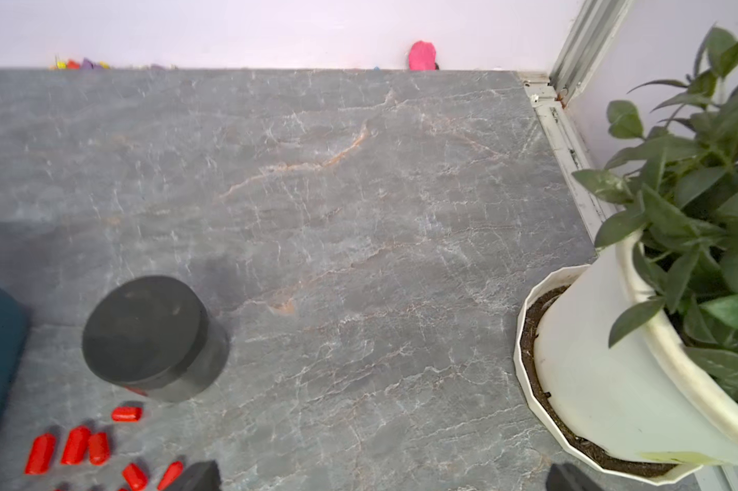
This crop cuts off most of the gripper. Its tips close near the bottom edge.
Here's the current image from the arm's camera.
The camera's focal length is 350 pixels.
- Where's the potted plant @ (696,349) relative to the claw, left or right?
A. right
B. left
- A. right
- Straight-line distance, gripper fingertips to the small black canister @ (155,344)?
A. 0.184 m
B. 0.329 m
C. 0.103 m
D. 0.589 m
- A. 0.184 m
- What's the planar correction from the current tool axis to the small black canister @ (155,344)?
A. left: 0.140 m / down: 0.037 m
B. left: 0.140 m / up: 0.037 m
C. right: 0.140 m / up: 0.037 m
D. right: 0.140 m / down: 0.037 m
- A. left: 0.140 m / down: 0.037 m
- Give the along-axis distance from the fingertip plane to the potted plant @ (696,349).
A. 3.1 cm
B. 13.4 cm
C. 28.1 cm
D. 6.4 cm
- D. 6.4 cm
